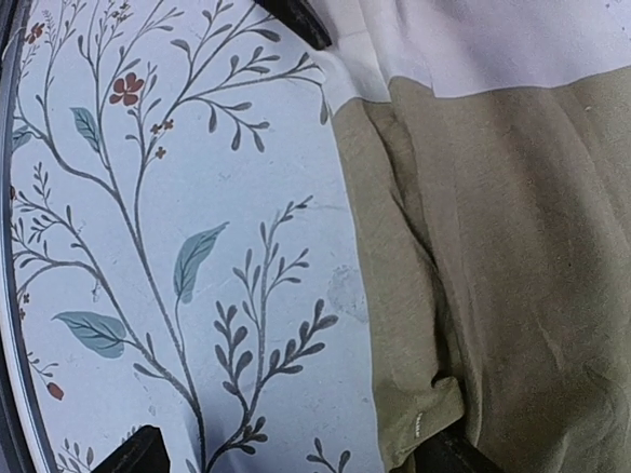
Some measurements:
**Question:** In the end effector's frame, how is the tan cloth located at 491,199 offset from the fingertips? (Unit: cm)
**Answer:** Right 5.9 cm, up 6.1 cm, forward 3.2 cm.

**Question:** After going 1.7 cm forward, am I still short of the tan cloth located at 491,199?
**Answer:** Yes.

